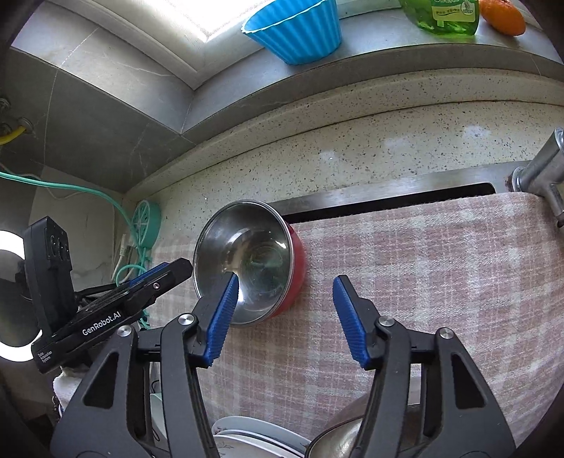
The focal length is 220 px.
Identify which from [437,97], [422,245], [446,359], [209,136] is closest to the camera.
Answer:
[446,359]

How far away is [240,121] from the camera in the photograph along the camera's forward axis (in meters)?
0.276

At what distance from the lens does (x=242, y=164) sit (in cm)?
32.8

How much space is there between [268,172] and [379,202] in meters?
0.157

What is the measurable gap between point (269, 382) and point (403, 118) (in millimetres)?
343

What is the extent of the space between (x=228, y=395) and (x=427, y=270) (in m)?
0.273

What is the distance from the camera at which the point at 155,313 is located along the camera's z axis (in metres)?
0.311

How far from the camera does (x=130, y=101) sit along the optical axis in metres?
0.212

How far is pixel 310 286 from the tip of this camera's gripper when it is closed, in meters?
0.078

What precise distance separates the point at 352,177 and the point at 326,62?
0.135 metres

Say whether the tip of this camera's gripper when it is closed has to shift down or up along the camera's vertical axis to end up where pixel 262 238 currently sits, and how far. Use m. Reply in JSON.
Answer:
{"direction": "up", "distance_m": 0.021}

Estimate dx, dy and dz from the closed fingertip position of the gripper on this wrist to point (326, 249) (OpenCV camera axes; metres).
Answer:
(0.040, -0.012, 0.071)

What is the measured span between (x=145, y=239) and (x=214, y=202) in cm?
20.4

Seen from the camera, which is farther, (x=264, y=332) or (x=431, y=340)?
(x=264, y=332)

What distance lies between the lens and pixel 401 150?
0.211 metres

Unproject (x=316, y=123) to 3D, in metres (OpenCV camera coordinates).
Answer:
(0.044, -0.131, 0.263)

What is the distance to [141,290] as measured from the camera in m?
0.125

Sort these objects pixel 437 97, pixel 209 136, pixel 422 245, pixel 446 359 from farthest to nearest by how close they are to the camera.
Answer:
1. pixel 209 136
2. pixel 437 97
3. pixel 422 245
4. pixel 446 359

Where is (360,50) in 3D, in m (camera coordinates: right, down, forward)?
(0.083, -0.183, 0.166)

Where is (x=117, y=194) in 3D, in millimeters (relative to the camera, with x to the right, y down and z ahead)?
(-467, -81, 482)

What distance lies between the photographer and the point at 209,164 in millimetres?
360

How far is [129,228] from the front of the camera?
40.7 cm

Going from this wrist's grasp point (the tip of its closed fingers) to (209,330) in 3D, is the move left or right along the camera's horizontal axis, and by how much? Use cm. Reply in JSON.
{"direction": "left", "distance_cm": 2.9}

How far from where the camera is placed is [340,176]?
0.798 ft

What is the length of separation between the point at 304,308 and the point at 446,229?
14.9 centimetres

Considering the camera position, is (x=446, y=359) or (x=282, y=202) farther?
(x=282, y=202)
